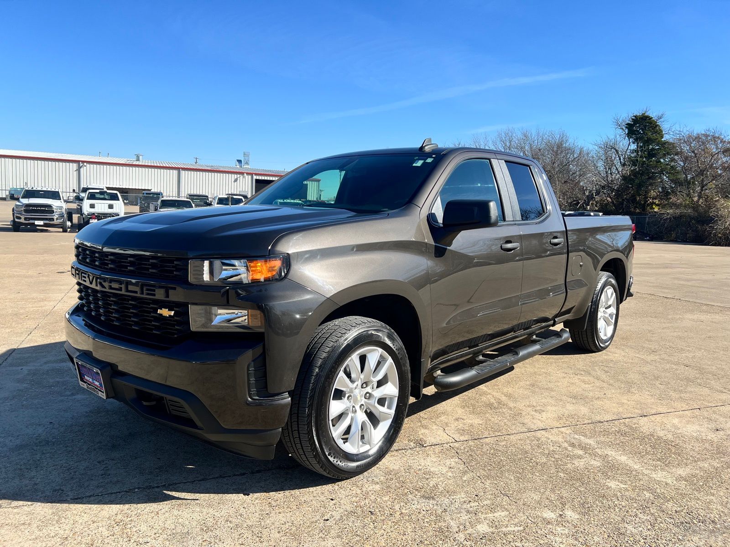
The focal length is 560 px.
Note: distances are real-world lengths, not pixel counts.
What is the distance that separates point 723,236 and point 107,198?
27.9 m

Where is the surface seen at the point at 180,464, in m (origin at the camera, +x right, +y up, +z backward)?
(-1.05, -1.09, -3.21)

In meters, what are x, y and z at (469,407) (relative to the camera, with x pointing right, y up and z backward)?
(0.79, -1.01, -4.23)

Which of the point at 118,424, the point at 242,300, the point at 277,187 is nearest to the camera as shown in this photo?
the point at 242,300

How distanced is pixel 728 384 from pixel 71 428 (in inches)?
205

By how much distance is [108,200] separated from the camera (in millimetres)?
22906

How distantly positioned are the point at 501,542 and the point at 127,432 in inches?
94.4

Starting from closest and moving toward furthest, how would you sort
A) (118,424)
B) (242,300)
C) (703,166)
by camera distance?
(242,300) → (118,424) → (703,166)

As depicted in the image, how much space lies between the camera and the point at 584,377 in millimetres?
5043

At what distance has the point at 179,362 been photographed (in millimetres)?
2609

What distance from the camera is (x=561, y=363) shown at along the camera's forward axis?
5504 millimetres

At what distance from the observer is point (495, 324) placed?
161 inches

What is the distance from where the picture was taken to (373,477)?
3119 mm

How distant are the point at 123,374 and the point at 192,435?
500 mm

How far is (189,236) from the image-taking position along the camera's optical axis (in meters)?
2.77

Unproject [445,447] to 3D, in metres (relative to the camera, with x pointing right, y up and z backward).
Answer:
(0.50, -1.08, -3.49)

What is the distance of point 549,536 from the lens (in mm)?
2559

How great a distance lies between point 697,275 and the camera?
43.0ft

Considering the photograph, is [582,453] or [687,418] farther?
[687,418]

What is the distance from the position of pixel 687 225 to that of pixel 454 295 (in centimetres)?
3051

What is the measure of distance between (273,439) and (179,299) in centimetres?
81

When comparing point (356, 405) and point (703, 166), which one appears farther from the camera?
point (703, 166)

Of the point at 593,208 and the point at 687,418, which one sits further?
the point at 593,208
